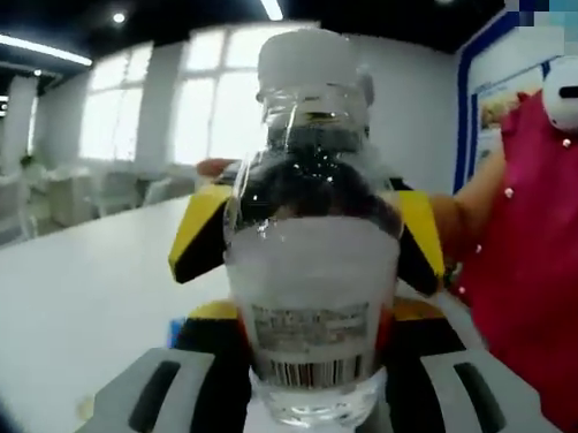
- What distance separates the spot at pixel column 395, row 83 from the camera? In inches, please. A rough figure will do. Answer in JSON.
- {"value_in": 83}
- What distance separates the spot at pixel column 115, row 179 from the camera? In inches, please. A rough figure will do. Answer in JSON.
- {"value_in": 80}
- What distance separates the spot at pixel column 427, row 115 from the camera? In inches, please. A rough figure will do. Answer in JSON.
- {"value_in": 83}
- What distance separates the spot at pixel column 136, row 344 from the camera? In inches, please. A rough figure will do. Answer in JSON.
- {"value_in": 14}
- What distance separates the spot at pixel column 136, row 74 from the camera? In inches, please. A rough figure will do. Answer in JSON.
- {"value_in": 103}
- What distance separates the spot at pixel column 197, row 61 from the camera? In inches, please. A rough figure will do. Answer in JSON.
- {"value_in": 97}
